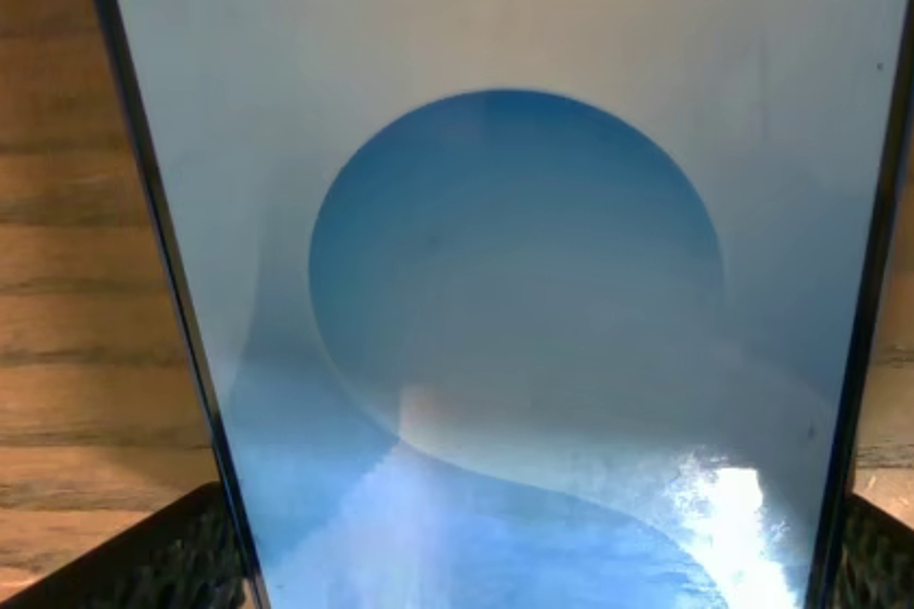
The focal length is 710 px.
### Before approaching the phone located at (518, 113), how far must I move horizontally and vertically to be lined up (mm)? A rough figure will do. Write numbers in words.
One millimetre left / fifty-five millimetres up.

